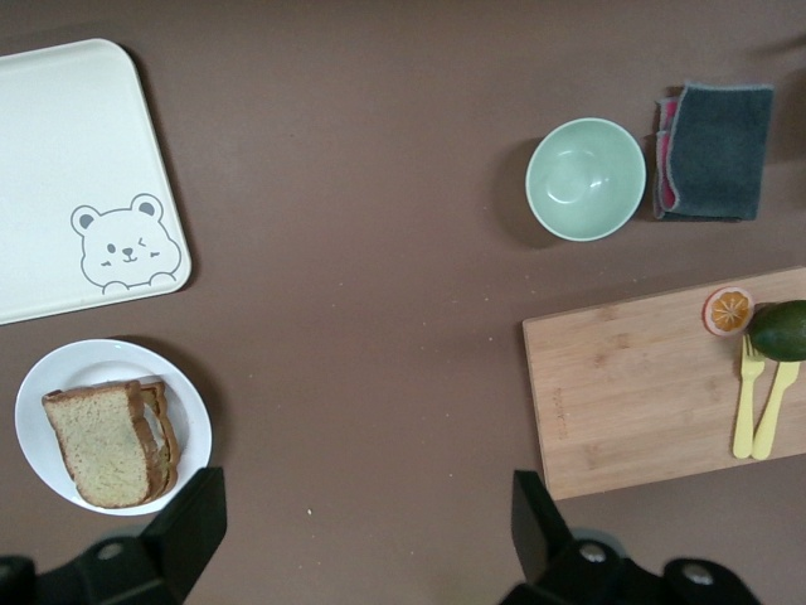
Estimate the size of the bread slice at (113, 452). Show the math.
Physical size ≈ 14.0 cm
Edge pixels: (93, 387), (129, 505)
Apparent size = sqrt((129 - 93)^2 + (505 - 387)^2) = 123 px
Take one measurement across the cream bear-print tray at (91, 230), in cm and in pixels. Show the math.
Physical size ≈ 27.3 cm
Edge pixels: (49, 48), (97, 305)
Apparent size = sqrt((97 - 49)^2 + (305 - 48)^2) = 261 px
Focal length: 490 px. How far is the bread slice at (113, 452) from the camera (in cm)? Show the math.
Distance = focal length * physical size / apparent size = 490 * 14.0 / 123 = 55.8 cm
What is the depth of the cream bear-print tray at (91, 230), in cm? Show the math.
Distance = focal length * physical size / apparent size = 490 * 27.3 / 261 = 51.3 cm
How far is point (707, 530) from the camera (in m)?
0.639
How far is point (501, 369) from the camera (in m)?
0.587
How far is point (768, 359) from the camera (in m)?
0.570
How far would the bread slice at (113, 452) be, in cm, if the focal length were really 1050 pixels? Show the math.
Distance = focal length * physical size / apparent size = 1050 * 14.0 / 123 = 119.5 cm
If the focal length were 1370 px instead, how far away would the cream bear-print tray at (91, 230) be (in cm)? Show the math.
Distance = focal length * physical size / apparent size = 1370 * 27.3 / 261 = 143.3 cm
